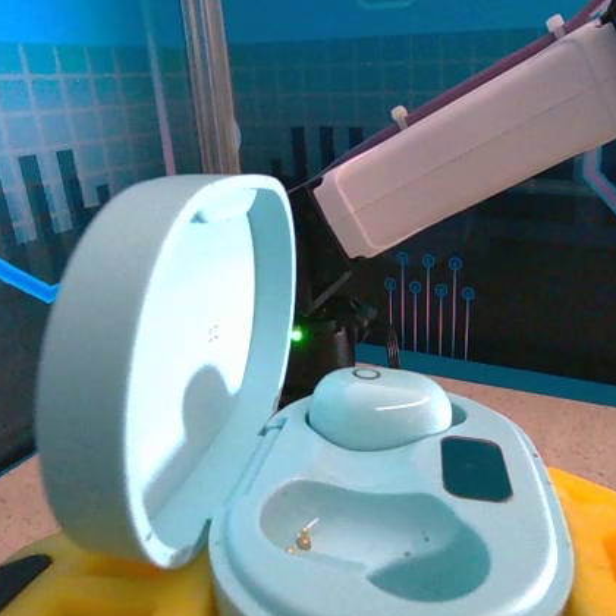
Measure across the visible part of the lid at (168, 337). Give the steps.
True span ≈ 3.7 cm
Edges: (116, 554), (207, 176)
Apparent span = √((207 − 116)² + (554 − 176)²) = 389 px
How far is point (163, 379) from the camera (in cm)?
6.9
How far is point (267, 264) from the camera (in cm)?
9.2
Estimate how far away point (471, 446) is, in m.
0.075
